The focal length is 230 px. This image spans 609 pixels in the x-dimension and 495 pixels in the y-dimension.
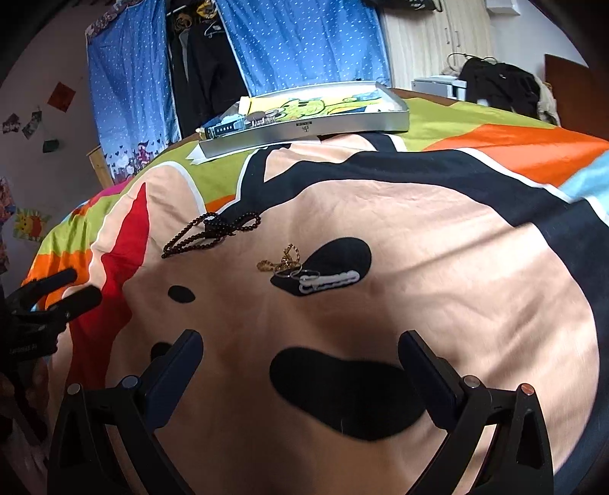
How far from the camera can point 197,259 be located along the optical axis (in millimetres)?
264

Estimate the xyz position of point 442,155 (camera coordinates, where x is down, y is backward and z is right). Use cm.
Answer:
(-13.3, -22.4, 17.3)

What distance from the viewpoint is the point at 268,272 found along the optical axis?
24.4cm

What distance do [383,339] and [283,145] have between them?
1.024ft

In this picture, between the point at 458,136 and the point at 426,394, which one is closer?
the point at 426,394

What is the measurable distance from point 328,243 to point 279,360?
137mm

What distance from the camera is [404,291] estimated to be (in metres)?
0.174

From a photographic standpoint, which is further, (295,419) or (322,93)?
(322,93)

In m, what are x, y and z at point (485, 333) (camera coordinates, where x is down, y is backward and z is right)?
(0.044, -0.112, 0.119)

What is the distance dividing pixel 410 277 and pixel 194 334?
0.541 feet

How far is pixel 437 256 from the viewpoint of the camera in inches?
6.95

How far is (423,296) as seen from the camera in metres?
0.159

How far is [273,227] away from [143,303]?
0.550 ft

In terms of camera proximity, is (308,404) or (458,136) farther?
(458,136)

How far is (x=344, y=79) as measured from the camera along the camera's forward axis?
2.465 ft

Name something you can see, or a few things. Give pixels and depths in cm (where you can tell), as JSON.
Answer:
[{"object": "dark jacket", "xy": [502, 83]}, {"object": "white bracelet", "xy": [331, 281]}, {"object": "shallow silver tray", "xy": [304, 127], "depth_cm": 30.4}, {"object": "colourful bedspread", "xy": [456, 266], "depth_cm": 15.3}, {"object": "gold chain", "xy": [285, 259]}]

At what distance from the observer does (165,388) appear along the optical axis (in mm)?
67

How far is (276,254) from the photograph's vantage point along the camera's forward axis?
0.263m
